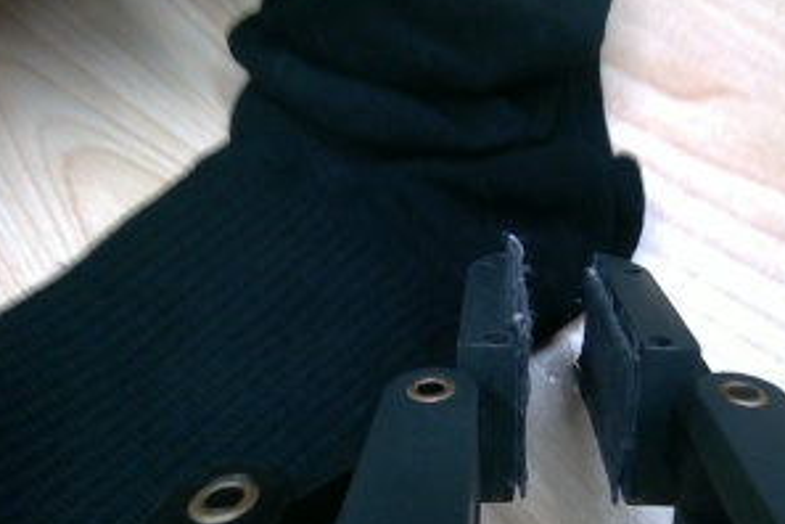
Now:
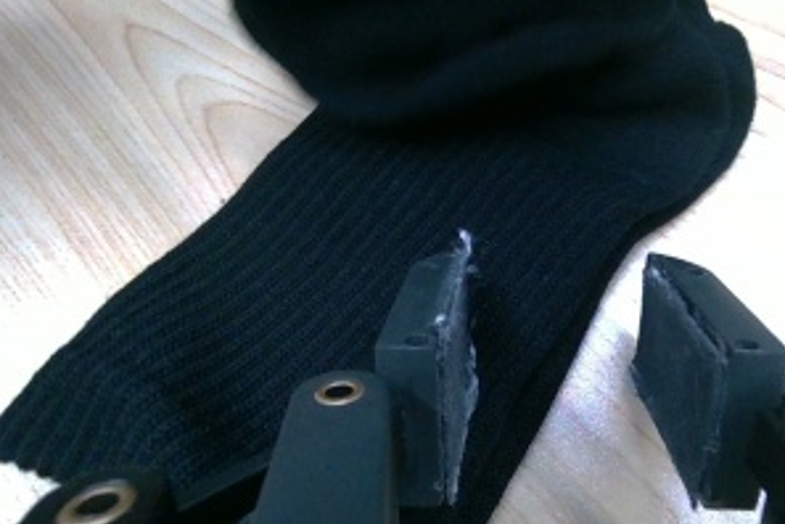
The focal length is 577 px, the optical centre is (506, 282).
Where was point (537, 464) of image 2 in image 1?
out of view
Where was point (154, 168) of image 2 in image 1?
[3, 220]
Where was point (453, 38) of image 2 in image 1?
moved
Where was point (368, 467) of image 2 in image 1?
on the gripper
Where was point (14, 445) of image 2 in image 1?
moved
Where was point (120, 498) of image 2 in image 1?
on the gripper
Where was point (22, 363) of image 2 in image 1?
out of view
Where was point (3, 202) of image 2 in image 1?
out of view
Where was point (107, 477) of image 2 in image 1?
on the gripper
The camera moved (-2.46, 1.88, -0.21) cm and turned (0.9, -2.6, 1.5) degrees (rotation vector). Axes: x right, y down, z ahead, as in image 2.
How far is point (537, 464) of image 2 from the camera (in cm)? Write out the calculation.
Same point in image 1: out of view, so can't triangulate
Depth by eye ≈ 10.1 cm
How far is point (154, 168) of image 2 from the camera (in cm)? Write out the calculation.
Same point in image 1: (3, 220)
Lens distortion: small
Corrected for the turn = (3, 220) rotated by (-0.9, 2.6, -1.5) degrees = (47, 244)
Shift in x = 47 − 154 = -107 px
Pixels from centre = 47 − 506 = -459 px
Depth = (focal length × move right − pixels from centre × move ahead) ÷ shift = (577 × (-2.46) − (-459) × (-0.21)) ÷ (-107) = (-1419.42 − 96.39) ÷ (-107) = -1515.81 ÷ (-107) = 14.2 cm
